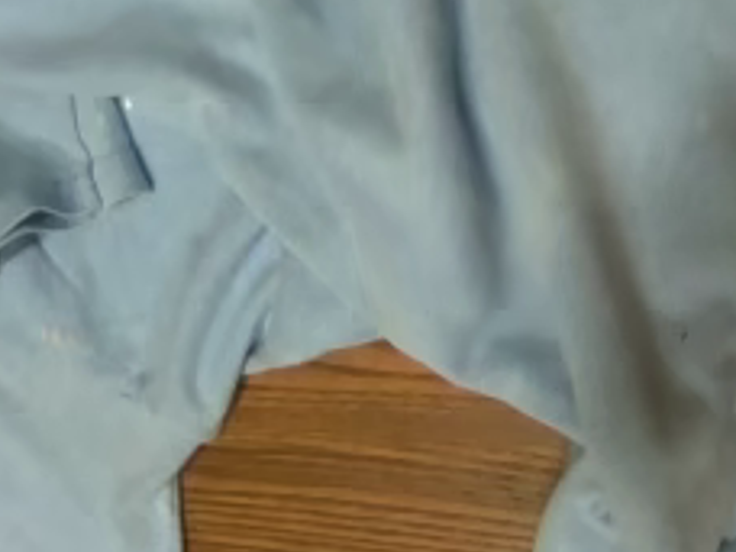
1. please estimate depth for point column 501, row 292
261 mm
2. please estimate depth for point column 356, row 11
276 mm
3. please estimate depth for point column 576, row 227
247 mm
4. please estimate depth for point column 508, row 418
310 mm
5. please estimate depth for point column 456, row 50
252 mm
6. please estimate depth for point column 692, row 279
254 mm
